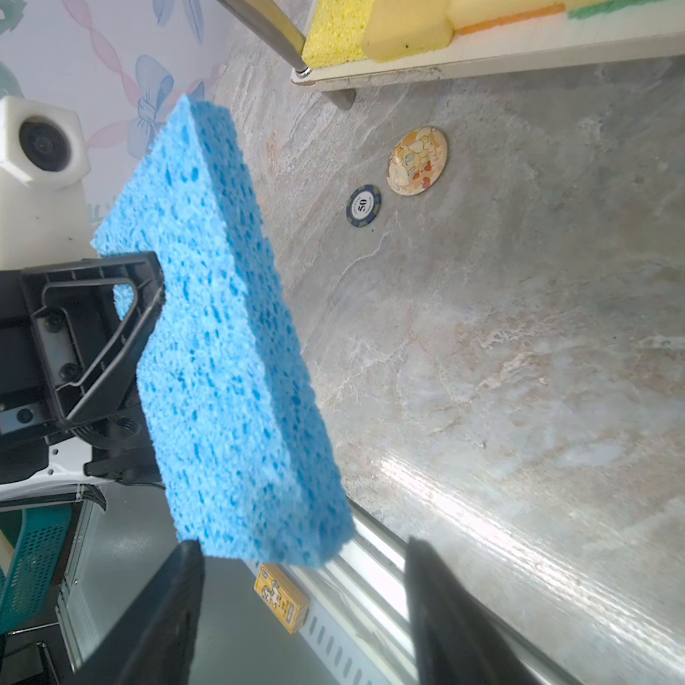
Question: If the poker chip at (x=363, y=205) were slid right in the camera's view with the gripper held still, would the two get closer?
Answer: no

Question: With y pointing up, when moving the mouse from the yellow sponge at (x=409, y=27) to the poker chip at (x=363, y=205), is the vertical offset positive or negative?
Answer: negative

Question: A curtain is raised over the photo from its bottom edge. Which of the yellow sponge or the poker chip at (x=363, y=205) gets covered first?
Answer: the poker chip

